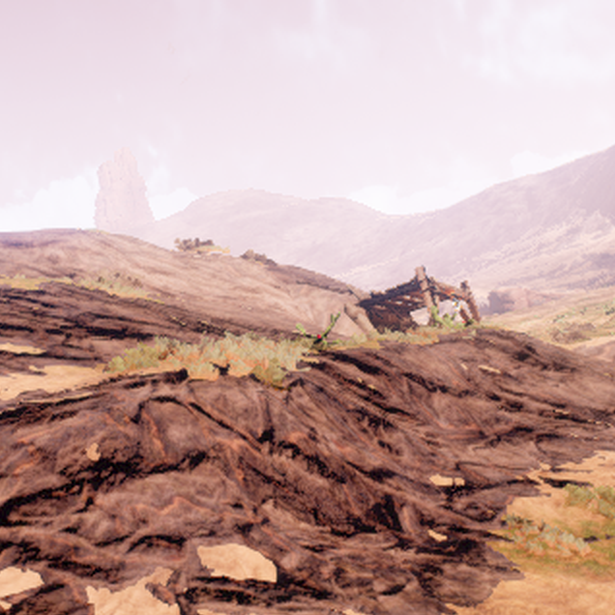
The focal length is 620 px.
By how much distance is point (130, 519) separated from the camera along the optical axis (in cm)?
408

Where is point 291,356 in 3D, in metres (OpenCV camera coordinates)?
(-0.22, 0.51, 6.76)

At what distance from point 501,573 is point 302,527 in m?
1.34

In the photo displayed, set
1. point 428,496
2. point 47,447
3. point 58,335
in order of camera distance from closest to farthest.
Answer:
point 47,447 → point 428,496 → point 58,335

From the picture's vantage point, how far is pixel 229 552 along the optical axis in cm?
402

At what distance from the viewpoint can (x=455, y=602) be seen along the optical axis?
412 cm

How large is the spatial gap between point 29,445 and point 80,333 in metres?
3.94

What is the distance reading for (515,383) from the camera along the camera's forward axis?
967cm

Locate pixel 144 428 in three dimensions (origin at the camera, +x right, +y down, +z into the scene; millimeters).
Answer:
(-1278, 916, 4748)

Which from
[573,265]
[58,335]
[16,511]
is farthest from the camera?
[573,265]

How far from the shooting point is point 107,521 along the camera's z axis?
4036 millimetres

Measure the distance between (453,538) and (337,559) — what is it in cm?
119

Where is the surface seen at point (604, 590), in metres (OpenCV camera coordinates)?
(1.80, 1.73, 4.36)

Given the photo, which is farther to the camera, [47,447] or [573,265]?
[573,265]

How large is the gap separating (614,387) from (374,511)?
679cm

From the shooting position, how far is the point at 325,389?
21.6 ft

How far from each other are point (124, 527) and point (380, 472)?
237 cm

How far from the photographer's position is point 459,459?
6.59 m

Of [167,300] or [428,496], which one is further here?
[167,300]

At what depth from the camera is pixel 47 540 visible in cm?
382

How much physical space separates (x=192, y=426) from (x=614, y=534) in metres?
3.30

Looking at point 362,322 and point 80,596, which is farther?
point 362,322

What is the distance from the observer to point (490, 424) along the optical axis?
790 cm
